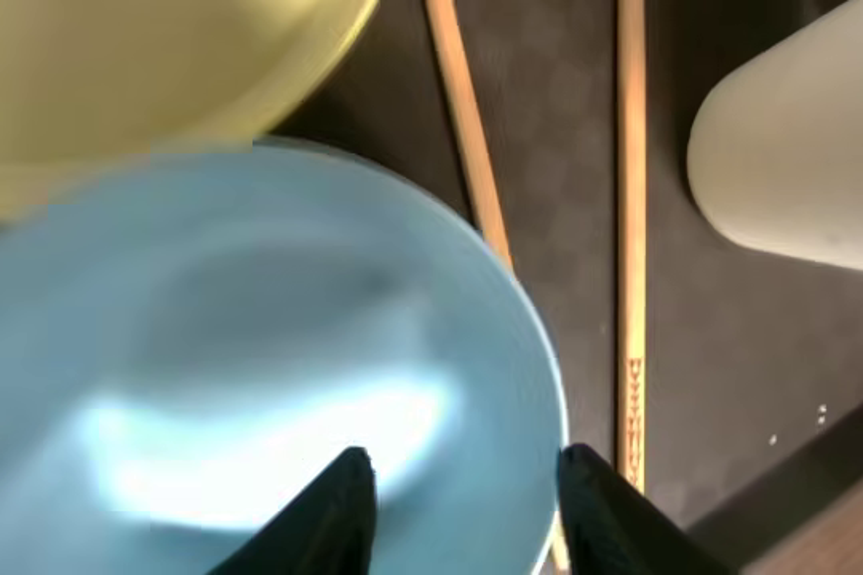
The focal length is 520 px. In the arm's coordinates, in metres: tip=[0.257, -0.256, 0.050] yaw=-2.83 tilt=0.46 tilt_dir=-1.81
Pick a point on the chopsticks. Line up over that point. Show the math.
Chopsticks: pixel (630, 240)
Where the gripper would land: (418, 407)
Error right in the picture ≈ 0.067 m
Error up in the picture ≈ 0.045 m
Picture right, in the arm's axes = (cos(yaw), sin(yaw)) = (cos(-2.83), sin(-2.83)) = (-0.952, -0.307)
Picture up, in the arm's axes = (-sin(yaw), cos(yaw)) = (0.307, -0.952)
Move = error right × picture right + error up × picture up = 0.067 × (-0.952, -0.307) + 0.045 × (0.307, -0.952) = (-0.050, -0.063) m
Target = tip + move = (0.257, -0.256) + (-0.050, -0.063) = (0.207, -0.319) m
Distance to move = √((-0.050)² + (-0.063)²) = 0.080 m
Lined up to begin with (within 0.02 m)? 0.080 ≥ 0.02, so no
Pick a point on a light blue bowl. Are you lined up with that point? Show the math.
Light blue bowl: pixel (234, 368)
Where the gripper would land: (418, 407)
Error right in the picture ≈ -0.044 m
Error up in the picture ≈ 0.012 m
Picture right, in the arm's axes = (cos(yaw), sin(yaw)) = (cos(-2.83), sin(-2.83)) = (-0.952, -0.307)
Picture up, in the arm's axes = (-sin(yaw), cos(yaw)) = (0.307, -0.952)
Move = error right × picture right + error up × picture up = -0.044 × (-0.952, -0.307) + 0.012 × (0.307, -0.952) = (0.046, 0.002) m
Target = tip + move = (0.257, -0.256) + (0.046, 0.002) = (0.303, -0.254) m
Distance to move = √(0.046² + 0.002²) = 0.046 m
Lined up (within 0.02 m)? 0.046 ≥ 0.02, so no
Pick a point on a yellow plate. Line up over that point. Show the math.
Yellow plate: pixel (106, 80)
Where the gripper would land: (418, 407)
Error right in the picture ≈ -0.074 m
Error up in the picture ≈ 0.081 m
Picture right, in the arm's axes = (cos(yaw), sin(yaw)) = (cos(-2.83), sin(-2.83)) = (-0.952, -0.307)
Picture up, in the arm's axes = (-sin(yaw), cos(yaw)) = (0.307, -0.952)
Move = error right × picture right + error up × picture up = -0.074 × (-0.952, -0.307) + 0.081 × (0.307, -0.952) = (0.095, -0.054) m
Target = tip + move = (0.257, -0.256) + (0.095, -0.054) = (0.352, -0.310) m
Distance to move = √(0.095² + (-0.054)²) = 0.109 m
Lined up to begin with (within 0.02 m)? 0.109 ≥ 0.02, so no
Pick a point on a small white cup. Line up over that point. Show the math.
Small white cup: pixel (825, 144)
Where the gripper would land: (418, 407)
Error right in the picture ≈ 0.082 m
Error up in the picture ≈ 0.064 m
Picture right, in the arm's axes = (cos(yaw), sin(yaw)) = (cos(-2.83), sin(-2.83)) = (-0.952, -0.307)
Picture up, in the arm's axes = (-sin(yaw), cos(yaw)) = (0.307, -0.952)
Move = error right × picture right + error up × picture up = 0.082 × (-0.952, -0.307) + 0.064 × (0.307, -0.952) = (-0.058, -0.086) m
Target = tip + move = (0.257, -0.256) + (-0.058, -0.086) = (0.199, -0.342) m
Distance to move = √((-0.058)² + (-0.086)²) = 0.104 m
Lined up to begin with (within 0.02 m)? 0.104 ≥ 0.02, so no
